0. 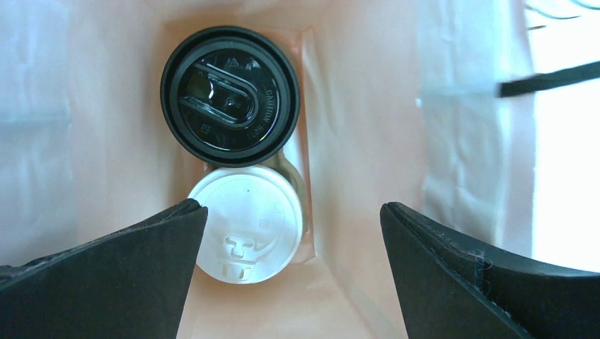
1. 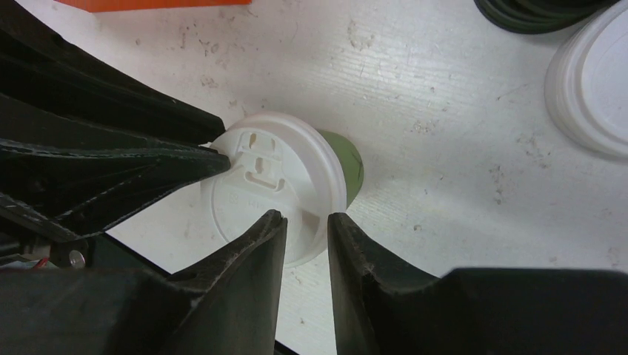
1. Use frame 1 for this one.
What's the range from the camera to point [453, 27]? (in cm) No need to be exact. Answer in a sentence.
That's 23 centimetres.
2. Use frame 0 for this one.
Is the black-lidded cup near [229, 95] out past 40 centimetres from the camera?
no
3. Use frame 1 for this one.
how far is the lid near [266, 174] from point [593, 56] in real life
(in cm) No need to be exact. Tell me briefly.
Roughly 18 centimetres in a straight line.
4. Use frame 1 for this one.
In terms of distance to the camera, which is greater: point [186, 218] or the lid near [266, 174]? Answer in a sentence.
The farther one is point [186, 218].
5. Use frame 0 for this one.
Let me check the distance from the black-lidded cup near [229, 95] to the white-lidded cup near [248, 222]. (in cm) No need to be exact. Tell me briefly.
Straight line: 9 centimetres.
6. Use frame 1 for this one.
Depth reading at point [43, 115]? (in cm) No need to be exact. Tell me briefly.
About 11 centimetres from the camera.
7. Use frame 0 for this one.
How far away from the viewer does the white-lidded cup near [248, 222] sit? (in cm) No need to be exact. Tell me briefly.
Roughly 22 centimetres.
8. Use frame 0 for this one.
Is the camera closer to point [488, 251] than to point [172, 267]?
yes
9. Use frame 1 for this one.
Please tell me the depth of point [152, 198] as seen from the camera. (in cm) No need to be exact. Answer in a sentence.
I'd estimate 16 centimetres.
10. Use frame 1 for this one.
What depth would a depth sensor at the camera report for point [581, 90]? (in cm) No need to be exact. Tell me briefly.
About 17 centimetres from the camera.
